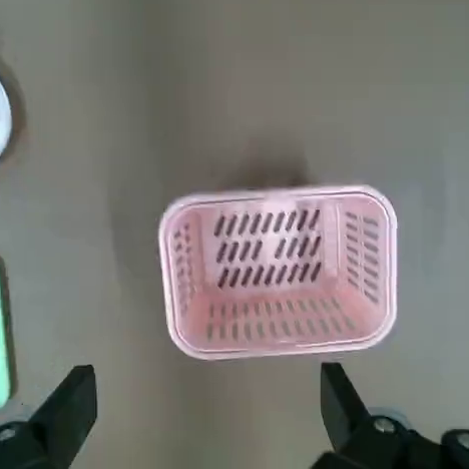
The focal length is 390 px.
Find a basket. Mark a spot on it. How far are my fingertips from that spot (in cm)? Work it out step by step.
Where the fingertips would meet: pixel (211, 366), depth ≈ 15.6 cm
Basket: pixel (277, 269), depth ≈ 61.0 cm
Forward = object depth - fingertip depth = 61.0 - 15.6 = 45.4 cm
Right of the fingertips ≈ 7.8 cm
Down from the fingertips ≈ 0.6 cm
Total distance = √(forward² + right² + down²) = √(45.4² + 7.8² + 0.6²) = 46.1 cm
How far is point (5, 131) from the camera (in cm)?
56.7
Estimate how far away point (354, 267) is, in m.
0.56
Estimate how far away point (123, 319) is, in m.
0.62
